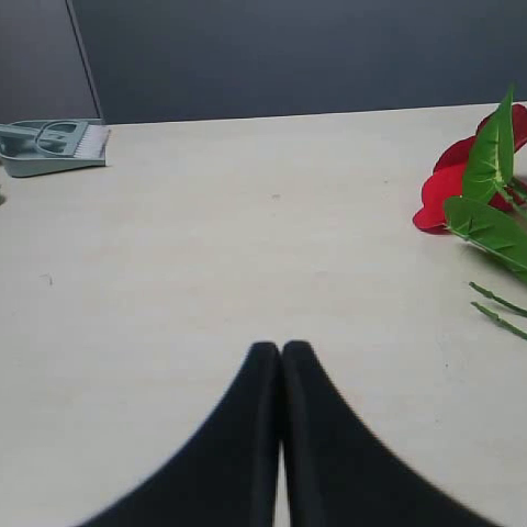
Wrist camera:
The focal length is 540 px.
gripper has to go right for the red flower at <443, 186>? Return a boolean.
true
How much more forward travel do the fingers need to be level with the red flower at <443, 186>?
32.6 cm
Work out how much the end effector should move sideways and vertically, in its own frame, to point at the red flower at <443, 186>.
right 13.6 cm / down 4.2 cm
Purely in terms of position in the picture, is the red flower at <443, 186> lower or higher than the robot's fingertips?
higher
